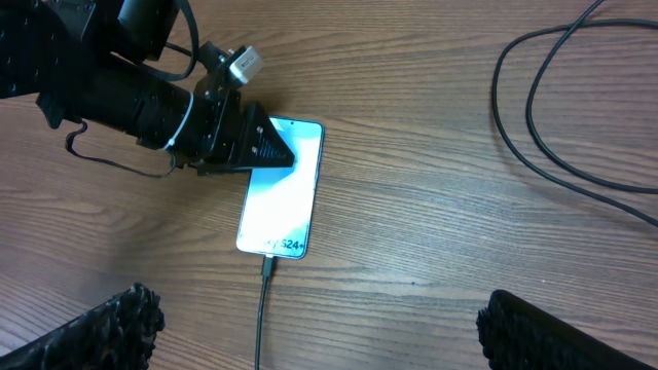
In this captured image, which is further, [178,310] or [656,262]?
[178,310]

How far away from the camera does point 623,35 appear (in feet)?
1.117

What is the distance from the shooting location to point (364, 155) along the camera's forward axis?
1.235 feet

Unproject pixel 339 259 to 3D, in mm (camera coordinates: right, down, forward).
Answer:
(15, 80, 352)

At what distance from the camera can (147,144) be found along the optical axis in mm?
287

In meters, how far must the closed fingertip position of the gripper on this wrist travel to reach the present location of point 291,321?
0.278

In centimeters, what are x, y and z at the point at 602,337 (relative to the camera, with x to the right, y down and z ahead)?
(23.4, 13.0, 27.9)

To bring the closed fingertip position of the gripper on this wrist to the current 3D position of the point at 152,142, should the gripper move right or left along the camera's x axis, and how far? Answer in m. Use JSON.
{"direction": "left", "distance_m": 0.149}

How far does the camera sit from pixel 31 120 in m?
0.540

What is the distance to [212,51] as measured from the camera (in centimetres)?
34.1

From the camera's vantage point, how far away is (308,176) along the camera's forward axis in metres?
0.376

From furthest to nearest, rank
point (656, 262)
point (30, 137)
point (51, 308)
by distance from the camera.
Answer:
1. point (30, 137)
2. point (51, 308)
3. point (656, 262)

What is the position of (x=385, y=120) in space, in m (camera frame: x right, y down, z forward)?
(0.067, -0.072, 0.382)

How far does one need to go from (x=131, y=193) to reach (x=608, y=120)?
0.557m

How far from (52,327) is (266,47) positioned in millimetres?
457

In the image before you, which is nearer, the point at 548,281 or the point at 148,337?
the point at 148,337

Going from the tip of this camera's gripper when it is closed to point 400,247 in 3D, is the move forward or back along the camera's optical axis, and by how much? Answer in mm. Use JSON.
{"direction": "forward", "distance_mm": 245}

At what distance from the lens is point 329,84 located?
1.359 ft

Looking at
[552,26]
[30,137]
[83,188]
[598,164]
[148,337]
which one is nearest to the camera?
[148,337]

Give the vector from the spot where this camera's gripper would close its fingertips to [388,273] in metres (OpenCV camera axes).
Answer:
(0.063, 0.056, 0.242)

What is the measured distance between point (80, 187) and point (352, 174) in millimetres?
393

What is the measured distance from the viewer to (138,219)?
43.2cm

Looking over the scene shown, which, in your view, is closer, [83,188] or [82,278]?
[82,278]

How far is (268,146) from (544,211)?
27.5cm

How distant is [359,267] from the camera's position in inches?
13.59

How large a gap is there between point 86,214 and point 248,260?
25.9 cm

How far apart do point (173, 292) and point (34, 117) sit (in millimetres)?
407
